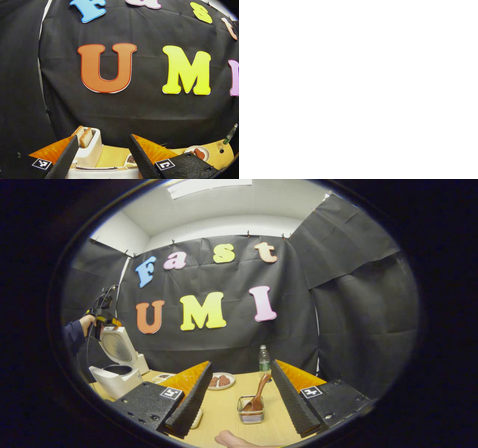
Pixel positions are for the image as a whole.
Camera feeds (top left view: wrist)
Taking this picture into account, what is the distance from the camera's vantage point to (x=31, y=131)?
43.0 cm

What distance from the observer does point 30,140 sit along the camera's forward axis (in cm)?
40.7

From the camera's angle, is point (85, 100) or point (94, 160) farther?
point (85, 100)

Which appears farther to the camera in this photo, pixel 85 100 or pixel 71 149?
pixel 85 100

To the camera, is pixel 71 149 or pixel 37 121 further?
pixel 37 121

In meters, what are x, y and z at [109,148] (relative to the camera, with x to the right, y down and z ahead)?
(-0.047, 0.370, 0.504)

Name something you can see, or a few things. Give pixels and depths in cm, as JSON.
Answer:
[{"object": "toaster", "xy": [89, 152], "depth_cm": 30.8}]

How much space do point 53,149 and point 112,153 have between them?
0.49 meters

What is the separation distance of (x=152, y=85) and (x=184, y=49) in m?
0.29

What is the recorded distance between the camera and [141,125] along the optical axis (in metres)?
0.55

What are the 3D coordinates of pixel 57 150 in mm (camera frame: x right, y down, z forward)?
(-66, 76, 85)

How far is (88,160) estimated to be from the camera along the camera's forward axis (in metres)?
0.29

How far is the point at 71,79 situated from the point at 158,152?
1.768 ft

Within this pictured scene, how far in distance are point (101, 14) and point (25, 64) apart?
52.2 centimetres

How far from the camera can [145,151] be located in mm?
97

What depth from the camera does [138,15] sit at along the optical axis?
43.9 cm

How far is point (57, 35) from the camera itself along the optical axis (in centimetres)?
46.9

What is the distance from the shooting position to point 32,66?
1.432 feet
